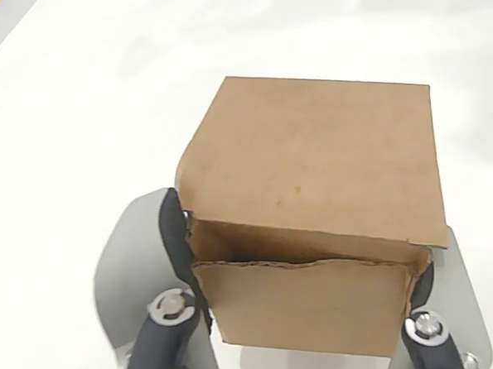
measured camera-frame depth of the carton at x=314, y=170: 4.7 in
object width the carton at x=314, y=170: 2.8 in
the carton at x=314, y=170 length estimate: 4.1 in
